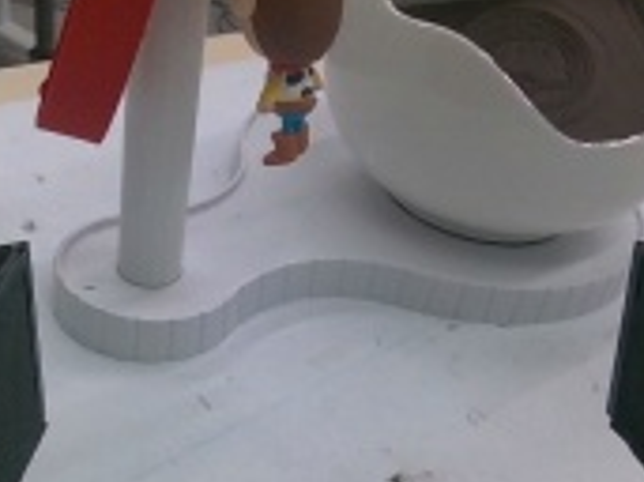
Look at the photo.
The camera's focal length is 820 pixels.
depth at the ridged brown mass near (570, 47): 33.4cm
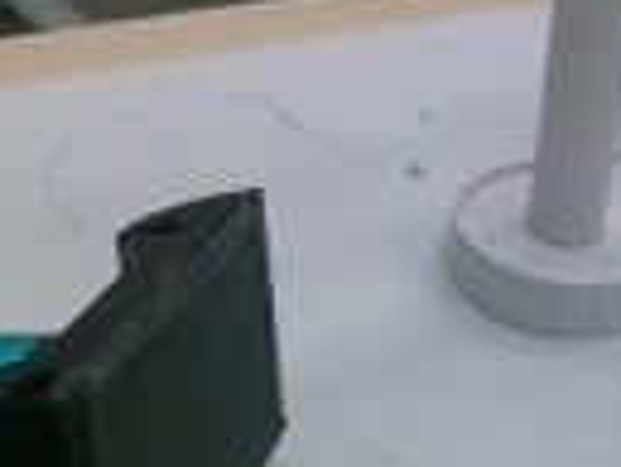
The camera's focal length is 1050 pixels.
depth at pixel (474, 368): 23.8cm
